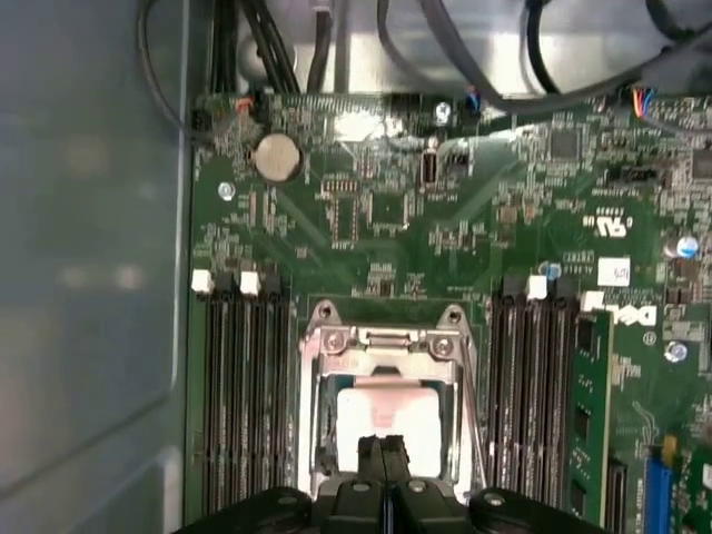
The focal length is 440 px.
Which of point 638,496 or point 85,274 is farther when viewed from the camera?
point 638,496

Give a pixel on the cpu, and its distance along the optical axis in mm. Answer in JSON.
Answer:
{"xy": [384, 403], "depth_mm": 183}

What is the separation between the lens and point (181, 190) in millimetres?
192

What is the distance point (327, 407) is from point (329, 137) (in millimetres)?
118

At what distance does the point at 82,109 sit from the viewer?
5.15 inches

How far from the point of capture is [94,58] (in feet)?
0.441

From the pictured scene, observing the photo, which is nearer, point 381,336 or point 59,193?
point 59,193

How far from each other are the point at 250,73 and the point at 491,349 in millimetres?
170

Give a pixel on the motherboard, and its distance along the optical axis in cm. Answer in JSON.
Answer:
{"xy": [445, 223], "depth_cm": 19.0}

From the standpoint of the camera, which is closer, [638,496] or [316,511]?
[316,511]

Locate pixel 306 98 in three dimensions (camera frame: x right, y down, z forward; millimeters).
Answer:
(-21, -76, 194)

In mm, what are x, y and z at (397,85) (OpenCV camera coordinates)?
(20, -86, 203)

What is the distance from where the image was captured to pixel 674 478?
0.172 m

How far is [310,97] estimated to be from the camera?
0.194 m

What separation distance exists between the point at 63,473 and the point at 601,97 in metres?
0.236

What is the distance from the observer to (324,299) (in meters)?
0.194

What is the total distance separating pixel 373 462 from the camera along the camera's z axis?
0.444 feet

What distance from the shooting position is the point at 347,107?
193 mm

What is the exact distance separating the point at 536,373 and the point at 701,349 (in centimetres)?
6.9
